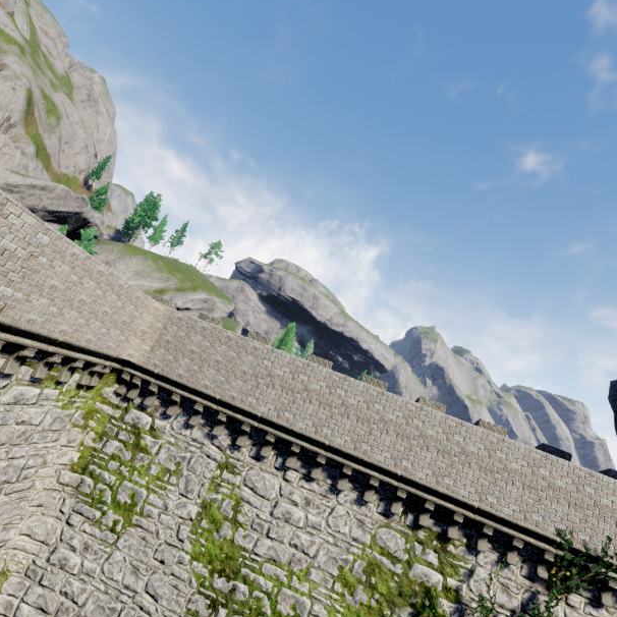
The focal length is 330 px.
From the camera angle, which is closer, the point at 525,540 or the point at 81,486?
the point at 525,540

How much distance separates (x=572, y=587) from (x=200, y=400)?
14.0 m

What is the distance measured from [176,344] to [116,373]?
2667 mm

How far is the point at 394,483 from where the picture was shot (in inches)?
447

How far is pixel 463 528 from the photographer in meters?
11.2

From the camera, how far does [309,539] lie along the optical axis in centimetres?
1124

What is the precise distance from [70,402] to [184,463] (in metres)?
4.60

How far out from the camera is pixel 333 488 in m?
11.7

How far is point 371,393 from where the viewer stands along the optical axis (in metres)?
12.3

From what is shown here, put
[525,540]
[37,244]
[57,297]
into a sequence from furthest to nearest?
1. [525,540]
2. [57,297]
3. [37,244]

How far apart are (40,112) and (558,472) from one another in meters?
87.5

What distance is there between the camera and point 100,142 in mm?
78078

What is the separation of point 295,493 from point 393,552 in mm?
3817

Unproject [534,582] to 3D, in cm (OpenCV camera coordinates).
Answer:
(747, 912, 1070)

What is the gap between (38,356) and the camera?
9671mm

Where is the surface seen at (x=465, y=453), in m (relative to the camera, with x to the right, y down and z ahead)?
(5.59, 5.18, 11.54)

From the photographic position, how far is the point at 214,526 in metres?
11.4

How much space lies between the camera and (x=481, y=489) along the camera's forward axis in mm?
11176

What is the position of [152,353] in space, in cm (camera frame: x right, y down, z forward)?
(-624, 183, 1296)

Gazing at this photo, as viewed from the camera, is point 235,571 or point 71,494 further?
point 71,494

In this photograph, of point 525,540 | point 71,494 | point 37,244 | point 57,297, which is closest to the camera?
point 37,244

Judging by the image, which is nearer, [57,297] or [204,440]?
[57,297]

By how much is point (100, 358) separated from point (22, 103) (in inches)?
2787
